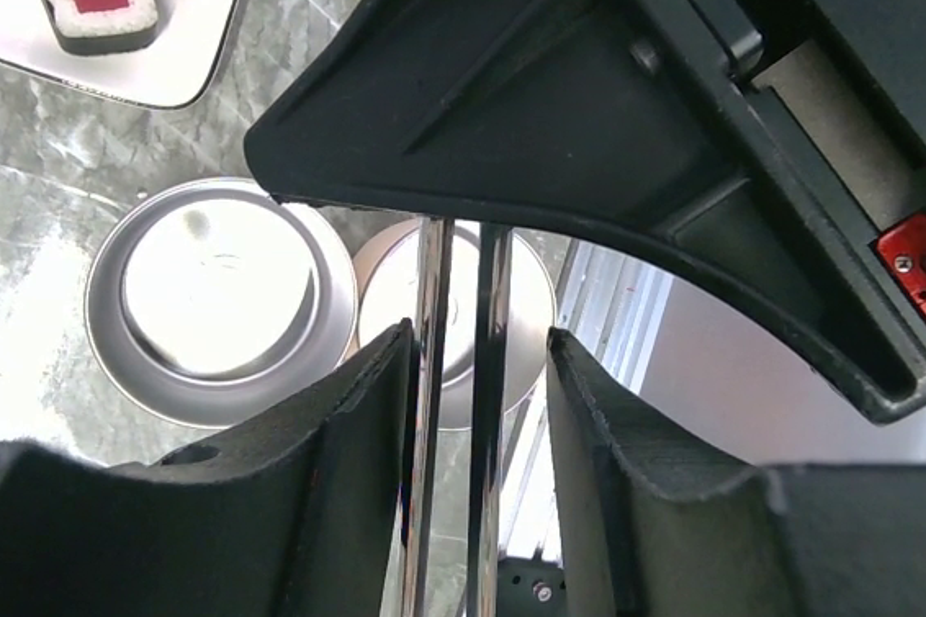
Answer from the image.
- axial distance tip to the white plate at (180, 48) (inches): 7.7
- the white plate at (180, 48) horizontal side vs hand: left
